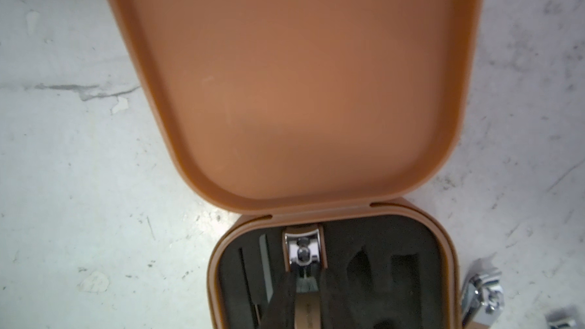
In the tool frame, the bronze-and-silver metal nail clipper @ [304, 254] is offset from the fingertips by 0.001 m to the left, 0.019 m up and 0.002 m back.
